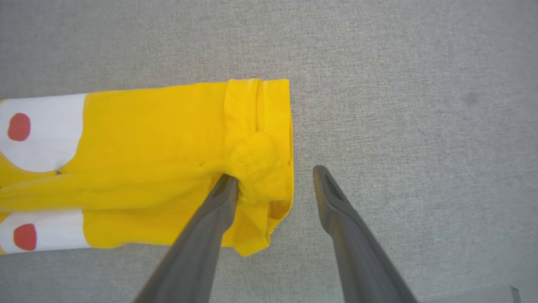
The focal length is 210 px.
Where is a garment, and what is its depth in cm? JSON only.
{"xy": [116, 157], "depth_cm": 12.9}
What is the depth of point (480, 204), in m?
0.143
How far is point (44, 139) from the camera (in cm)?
13.5
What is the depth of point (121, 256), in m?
0.149
